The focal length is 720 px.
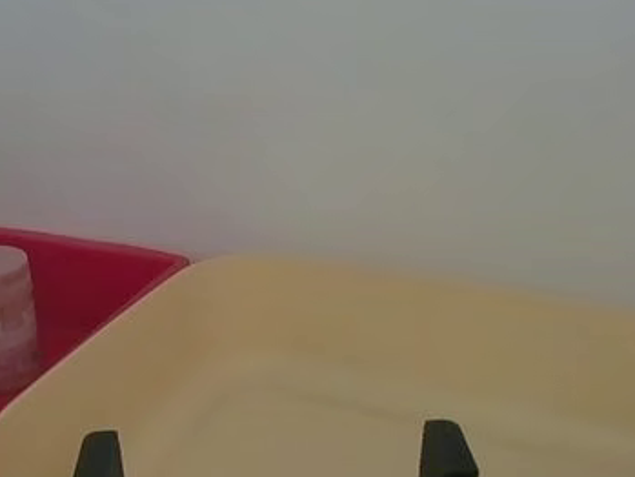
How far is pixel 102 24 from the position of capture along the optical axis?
441mm

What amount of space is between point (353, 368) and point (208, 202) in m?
0.14

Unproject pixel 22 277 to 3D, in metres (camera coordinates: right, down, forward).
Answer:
(-0.174, 0.023, 0.406)

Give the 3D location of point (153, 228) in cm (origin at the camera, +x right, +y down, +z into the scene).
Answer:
(-11.4, -0.7, 48.9)

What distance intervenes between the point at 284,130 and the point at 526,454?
23.0 centimetres

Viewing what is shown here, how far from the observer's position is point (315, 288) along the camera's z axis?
0.45 meters

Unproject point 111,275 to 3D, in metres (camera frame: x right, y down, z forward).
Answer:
(-0.139, 0.025, 0.473)

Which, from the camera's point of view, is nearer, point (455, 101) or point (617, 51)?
point (617, 51)

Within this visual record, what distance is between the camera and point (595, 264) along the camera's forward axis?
1.368 ft

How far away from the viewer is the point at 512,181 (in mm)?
414

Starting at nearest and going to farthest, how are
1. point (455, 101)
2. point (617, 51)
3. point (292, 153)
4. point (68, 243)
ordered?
point (617, 51), point (455, 101), point (292, 153), point (68, 243)

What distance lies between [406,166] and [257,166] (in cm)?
9.3

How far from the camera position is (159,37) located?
0.44 meters

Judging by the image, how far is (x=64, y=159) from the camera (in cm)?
48.2

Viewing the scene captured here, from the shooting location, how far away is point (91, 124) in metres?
0.47

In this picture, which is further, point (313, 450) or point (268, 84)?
point (268, 84)

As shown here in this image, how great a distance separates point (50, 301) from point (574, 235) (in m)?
0.34

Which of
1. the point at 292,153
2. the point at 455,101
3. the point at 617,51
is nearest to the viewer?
the point at 617,51

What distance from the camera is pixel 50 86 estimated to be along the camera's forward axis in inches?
18.24

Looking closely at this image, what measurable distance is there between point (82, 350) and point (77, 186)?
0.19 metres

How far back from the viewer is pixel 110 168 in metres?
0.48

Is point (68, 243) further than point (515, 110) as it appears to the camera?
Yes

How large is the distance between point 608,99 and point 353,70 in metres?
0.13
